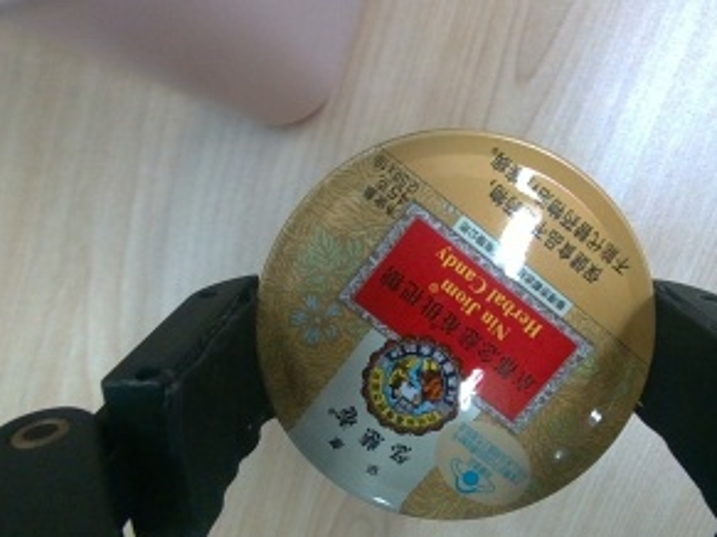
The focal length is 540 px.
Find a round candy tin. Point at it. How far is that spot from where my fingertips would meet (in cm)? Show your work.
Where the fingertips would meet: at (447, 331), depth ~ 11.4 cm
Round candy tin: at (457, 321), depth ~ 8.7 cm
Forward = object depth - fingertip depth = 8.7 - 11.4 = -2.7 cm
Right of the fingertips ~ -0.1 cm
Down from the fingertips ~ -0.3 cm
Total distance = sqrt(forward**2 + right**2 + down**2) = sqrt((-2.7)**2 + (-0.1)**2 + (-0.3)**2) = 2.7 cm
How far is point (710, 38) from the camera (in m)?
0.172
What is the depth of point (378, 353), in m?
0.089
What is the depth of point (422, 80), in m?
0.183
